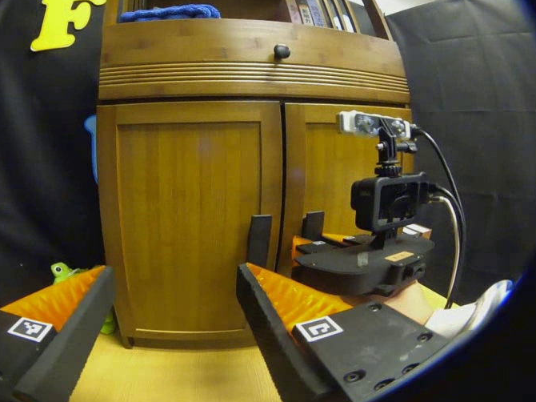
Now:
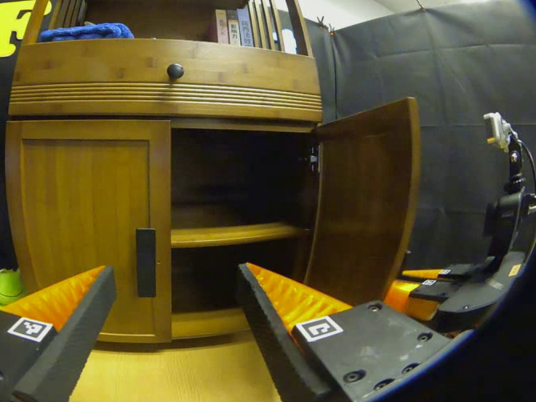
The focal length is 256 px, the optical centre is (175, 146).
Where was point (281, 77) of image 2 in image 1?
[372, 59]
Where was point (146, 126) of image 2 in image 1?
[256, 107]
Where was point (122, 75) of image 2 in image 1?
[225, 55]
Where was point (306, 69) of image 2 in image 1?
[390, 52]
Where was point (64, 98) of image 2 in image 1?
[164, 79]
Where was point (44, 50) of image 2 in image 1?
[133, 29]
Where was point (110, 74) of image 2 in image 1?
[211, 53]
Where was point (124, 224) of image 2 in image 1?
[234, 213]
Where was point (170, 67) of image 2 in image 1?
[276, 47]
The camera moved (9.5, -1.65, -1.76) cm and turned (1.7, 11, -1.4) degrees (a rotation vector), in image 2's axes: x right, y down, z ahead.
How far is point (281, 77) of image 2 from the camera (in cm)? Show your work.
Same point in image 1: (372, 59)
Lens distortion: too large to triangulate
Depth ~ 42.5 cm
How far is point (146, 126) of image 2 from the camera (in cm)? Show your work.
Same point in image 1: (256, 107)
Lens distortion: too large to triangulate
Depth ~ 39.6 cm
